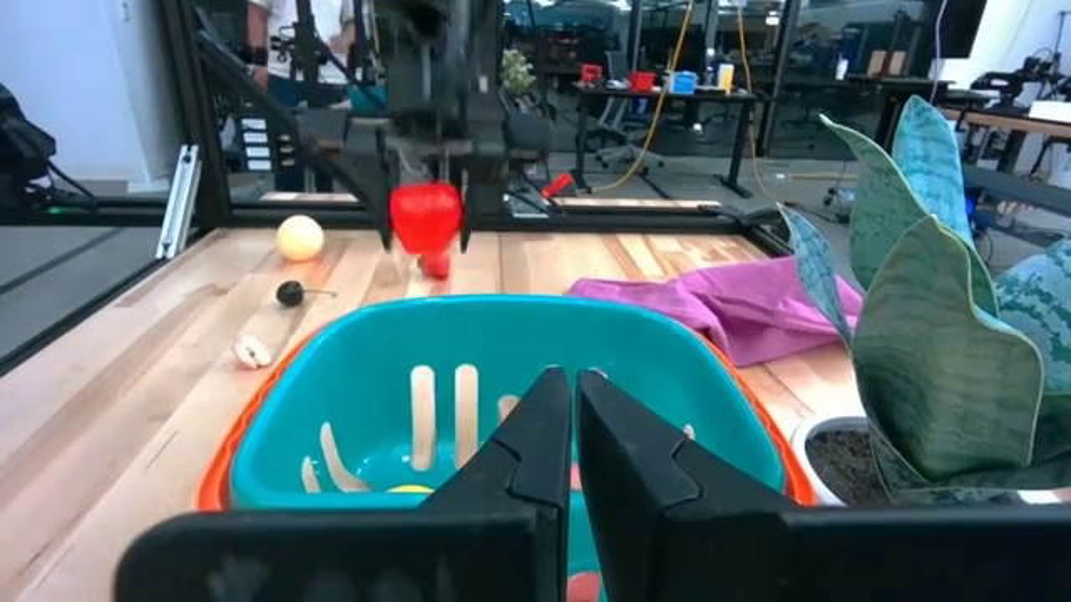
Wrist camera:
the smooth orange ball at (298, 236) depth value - 62 cm
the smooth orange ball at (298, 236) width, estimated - 5 cm
